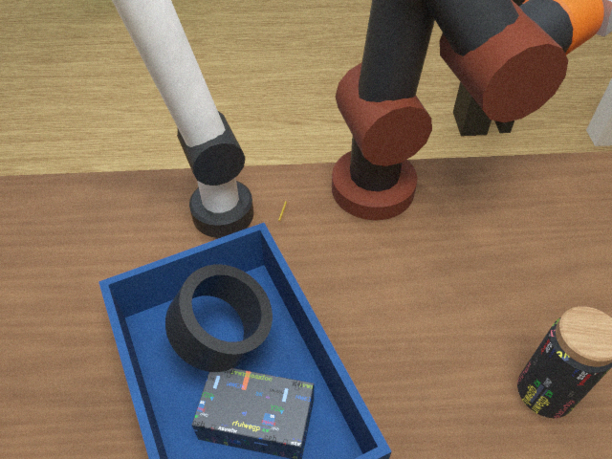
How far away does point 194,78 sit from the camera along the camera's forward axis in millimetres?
583

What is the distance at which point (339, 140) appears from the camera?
223.1cm

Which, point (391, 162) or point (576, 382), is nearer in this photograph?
point (576, 382)

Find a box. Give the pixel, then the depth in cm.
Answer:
(255, 412), 55.8 cm

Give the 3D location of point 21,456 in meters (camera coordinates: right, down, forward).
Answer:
(-0.294, 0.234, 0.579)

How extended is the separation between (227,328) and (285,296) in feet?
0.26

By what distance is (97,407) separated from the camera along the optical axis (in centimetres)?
61.1

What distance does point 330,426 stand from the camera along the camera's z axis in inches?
23.32

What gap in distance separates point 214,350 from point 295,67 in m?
2.18

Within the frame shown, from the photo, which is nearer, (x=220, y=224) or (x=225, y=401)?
(x=225, y=401)

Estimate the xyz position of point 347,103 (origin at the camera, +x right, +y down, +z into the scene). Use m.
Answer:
(0.051, -0.155, 0.691)

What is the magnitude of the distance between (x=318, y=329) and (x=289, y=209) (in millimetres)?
247

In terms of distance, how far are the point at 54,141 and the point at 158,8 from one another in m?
1.94

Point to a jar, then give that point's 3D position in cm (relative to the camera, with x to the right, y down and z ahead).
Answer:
[567,362], at (24.0, 12.2, 51.4)

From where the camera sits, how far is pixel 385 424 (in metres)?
0.60

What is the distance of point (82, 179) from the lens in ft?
2.73

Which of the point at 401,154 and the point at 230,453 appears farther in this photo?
the point at 401,154

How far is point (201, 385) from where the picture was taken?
62.3 cm

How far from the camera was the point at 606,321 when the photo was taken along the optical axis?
518 millimetres
